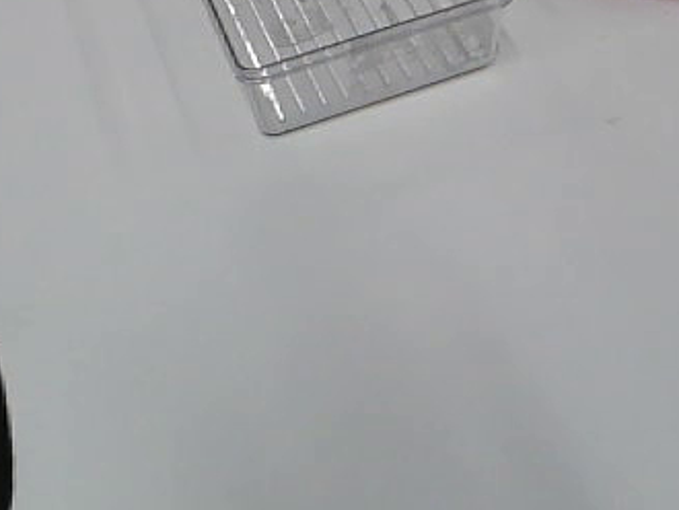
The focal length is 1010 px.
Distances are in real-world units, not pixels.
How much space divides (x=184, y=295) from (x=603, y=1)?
0.262m

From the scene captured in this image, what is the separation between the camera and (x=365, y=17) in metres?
0.516

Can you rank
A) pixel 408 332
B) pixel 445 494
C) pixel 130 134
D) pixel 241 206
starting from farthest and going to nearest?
pixel 130 134
pixel 241 206
pixel 408 332
pixel 445 494

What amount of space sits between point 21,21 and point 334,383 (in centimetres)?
27.4

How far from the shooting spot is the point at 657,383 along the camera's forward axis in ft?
1.282

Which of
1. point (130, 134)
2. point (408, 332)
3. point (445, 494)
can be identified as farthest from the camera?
point (130, 134)

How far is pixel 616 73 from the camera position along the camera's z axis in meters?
0.482

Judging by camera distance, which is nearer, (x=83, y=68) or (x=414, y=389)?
(x=414, y=389)

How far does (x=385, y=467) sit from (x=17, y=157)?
23.0 centimetres

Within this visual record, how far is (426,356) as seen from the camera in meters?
0.404

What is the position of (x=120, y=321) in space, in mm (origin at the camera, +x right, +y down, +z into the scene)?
(-90, 27, 424)

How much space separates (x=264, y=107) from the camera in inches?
18.31

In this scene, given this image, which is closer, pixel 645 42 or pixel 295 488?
pixel 295 488

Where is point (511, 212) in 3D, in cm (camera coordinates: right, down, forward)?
(7.5, -1.8, 44.1)

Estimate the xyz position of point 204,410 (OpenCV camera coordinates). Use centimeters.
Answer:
(-5.1, 5.9, 39.9)

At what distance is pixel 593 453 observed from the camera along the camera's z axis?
37.7 cm

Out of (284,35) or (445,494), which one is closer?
(445,494)

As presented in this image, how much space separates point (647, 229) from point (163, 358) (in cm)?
20.7

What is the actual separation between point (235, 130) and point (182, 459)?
6.37 inches

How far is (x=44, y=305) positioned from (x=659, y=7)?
1.080ft

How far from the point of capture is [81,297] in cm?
43.2

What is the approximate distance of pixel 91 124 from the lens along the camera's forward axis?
1.598 ft

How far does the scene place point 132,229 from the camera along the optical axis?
45.1cm
